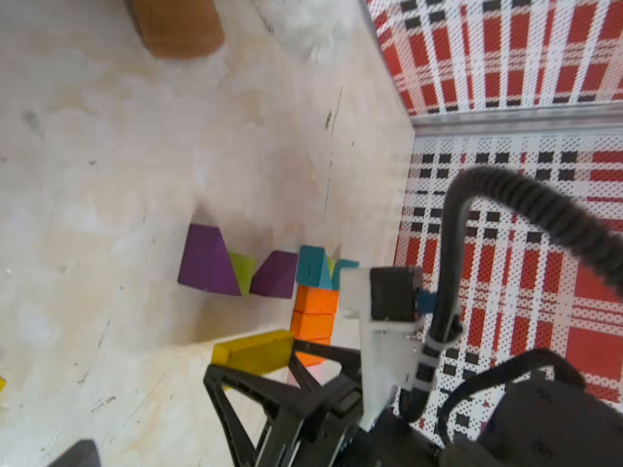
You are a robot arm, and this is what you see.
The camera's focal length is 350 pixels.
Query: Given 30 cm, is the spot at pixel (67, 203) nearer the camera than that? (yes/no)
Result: Yes
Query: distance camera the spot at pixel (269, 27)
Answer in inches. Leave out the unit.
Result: 12.1
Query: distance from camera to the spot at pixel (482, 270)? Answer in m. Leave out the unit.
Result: 0.716
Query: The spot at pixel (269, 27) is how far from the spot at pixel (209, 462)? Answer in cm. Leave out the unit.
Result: 35.3
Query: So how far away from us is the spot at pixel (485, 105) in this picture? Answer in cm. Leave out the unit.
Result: 72.7
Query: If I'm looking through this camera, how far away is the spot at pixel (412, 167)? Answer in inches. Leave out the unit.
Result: 32.1
